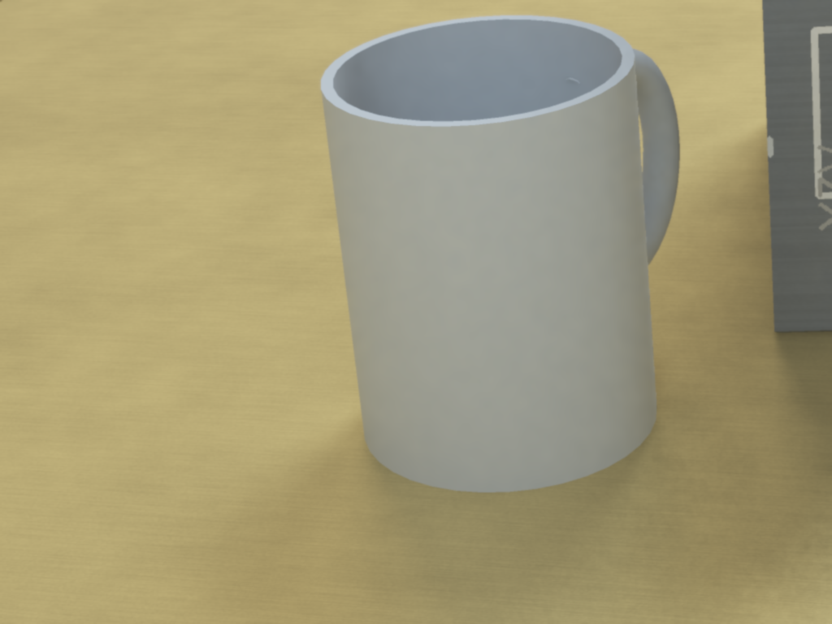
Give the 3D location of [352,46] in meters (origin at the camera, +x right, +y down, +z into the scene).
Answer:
(-0.024, -0.101, 0.888)

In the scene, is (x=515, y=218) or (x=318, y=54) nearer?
(x=515, y=218)

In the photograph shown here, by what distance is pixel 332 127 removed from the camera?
559 mm

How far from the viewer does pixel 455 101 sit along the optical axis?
23.93 inches

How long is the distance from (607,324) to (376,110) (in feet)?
0.276

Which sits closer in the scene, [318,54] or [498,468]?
[498,468]

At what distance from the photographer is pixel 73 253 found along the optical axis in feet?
2.412

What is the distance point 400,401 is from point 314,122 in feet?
0.857

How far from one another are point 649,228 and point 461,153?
0.109 m

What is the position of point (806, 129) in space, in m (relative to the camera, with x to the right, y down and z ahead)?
(0.102, -0.048, 0.609)

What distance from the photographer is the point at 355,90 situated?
1.927 feet

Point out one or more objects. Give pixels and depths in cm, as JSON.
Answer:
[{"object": "mug", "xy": [501, 244], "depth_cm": 54.6}]

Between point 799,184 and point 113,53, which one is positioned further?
point 113,53

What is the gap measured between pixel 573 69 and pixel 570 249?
6.4 centimetres

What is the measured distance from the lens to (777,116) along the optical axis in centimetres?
60.9

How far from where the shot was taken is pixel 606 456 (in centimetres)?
57.9

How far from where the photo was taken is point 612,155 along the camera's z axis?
55.2 cm

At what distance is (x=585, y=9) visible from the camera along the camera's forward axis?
2.952 feet
